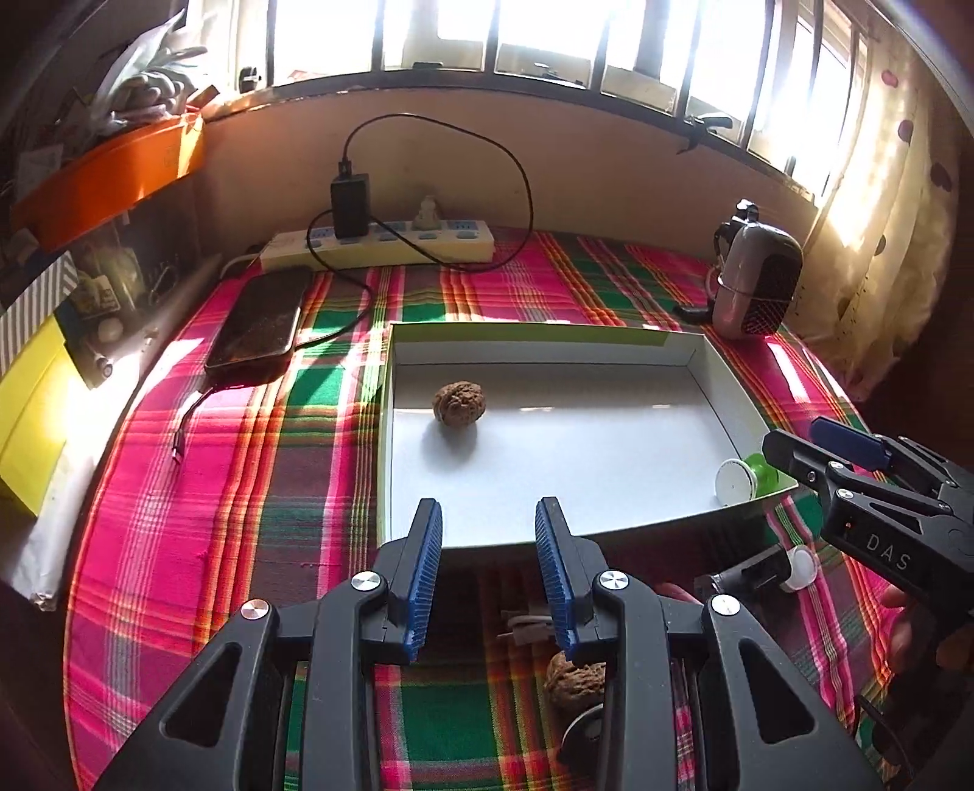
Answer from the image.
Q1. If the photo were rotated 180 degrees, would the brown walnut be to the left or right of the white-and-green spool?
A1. right

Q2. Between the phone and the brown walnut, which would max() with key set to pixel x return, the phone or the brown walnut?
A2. the brown walnut

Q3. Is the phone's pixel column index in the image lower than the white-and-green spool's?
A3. yes

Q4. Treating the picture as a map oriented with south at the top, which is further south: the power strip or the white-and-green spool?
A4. the power strip

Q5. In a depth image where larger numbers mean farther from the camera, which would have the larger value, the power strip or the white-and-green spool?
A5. the power strip

